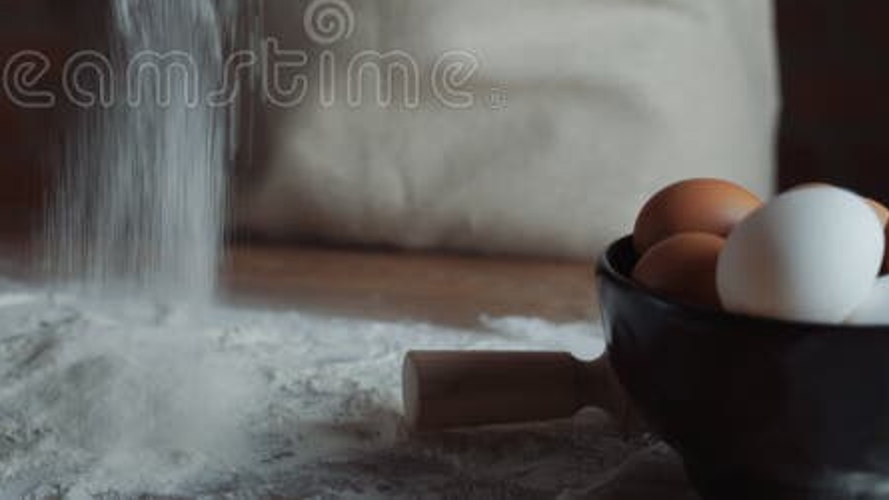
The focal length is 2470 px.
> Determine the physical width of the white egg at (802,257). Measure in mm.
47 mm.
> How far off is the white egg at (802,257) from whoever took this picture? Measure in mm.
854 mm.
